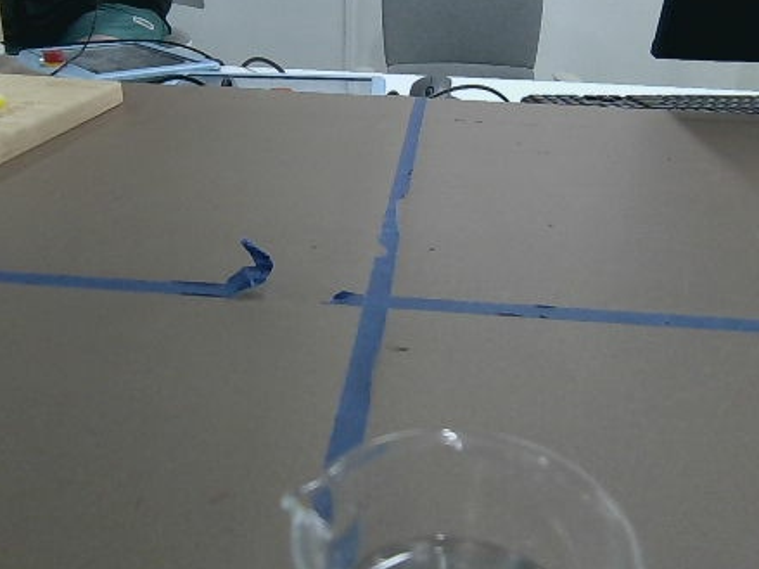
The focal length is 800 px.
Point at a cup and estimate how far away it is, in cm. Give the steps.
Position in the image: (464, 549)
Edge pixels: (291, 541), (637, 541)
Apparent span = 637 − 291 = 346 px
Actual span ≈ 8.8 cm
Distance = focal length × actual span ÷ apparent span = 800 × 8.8 ÷ 346 = 20.3 cm
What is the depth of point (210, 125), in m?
0.58
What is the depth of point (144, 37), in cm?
156.8
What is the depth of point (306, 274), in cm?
34.5
